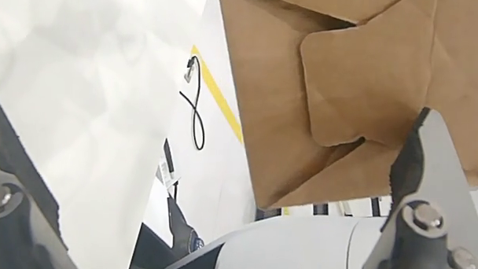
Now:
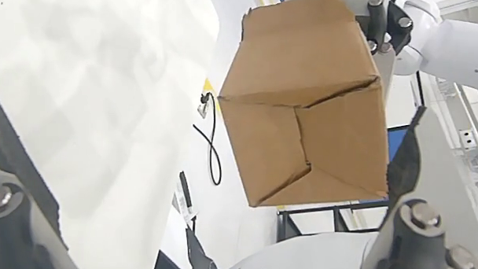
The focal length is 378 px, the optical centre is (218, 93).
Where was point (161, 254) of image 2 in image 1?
[143, 227]
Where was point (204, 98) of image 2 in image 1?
[189, 62]
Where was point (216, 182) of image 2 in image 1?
[199, 147]
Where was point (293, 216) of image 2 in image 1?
hidden
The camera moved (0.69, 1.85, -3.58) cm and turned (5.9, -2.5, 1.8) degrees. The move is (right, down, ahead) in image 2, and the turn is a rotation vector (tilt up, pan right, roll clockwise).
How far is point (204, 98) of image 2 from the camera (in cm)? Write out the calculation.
Match in image 1: (189, 62)
Lens distortion: small
With the camera's turn undone = (189, 62) rotated by (-5.9, 2.5, -1.8) degrees = (205, 102)
Parallax in y = 102 - 98 = 4 px, too small to triangulate
Estimated depth: about 193.3 cm
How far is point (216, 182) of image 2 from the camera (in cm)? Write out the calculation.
Match in image 1: (199, 147)
Lens distortion: small
With the camera's turn undone = (199, 147) rotated by (-5.9, 2.5, -1.8) degrees = (218, 188)
Parallax in y = 188 - 182 = 6 px, too small to triangulate
Estimated depth: about 187.6 cm
